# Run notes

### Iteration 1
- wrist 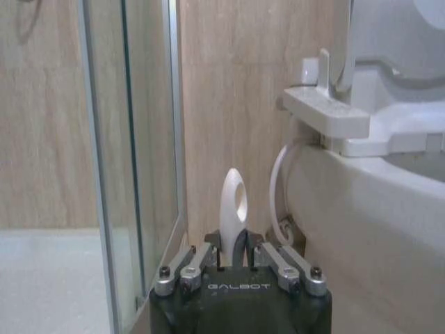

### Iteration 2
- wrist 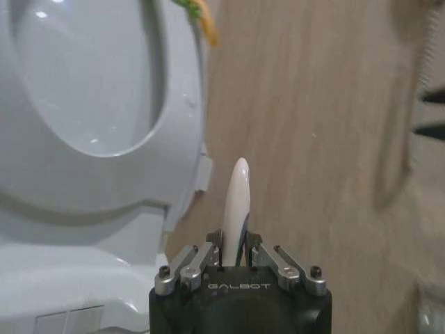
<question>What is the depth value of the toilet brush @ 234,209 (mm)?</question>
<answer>197 millimetres</answer>
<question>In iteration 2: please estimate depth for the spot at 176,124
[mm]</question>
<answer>392 millimetres</answer>
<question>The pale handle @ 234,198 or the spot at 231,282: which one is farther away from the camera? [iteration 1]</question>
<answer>The pale handle @ 234,198</answer>
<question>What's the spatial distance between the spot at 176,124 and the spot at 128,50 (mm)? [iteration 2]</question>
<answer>132 millimetres</answer>
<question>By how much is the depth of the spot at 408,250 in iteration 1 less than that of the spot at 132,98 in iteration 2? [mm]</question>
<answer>75 millimetres</answer>
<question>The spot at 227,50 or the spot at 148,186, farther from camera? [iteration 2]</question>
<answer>The spot at 227,50</answer>
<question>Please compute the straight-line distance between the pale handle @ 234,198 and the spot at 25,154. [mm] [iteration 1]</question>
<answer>1002 millimetres</answer>
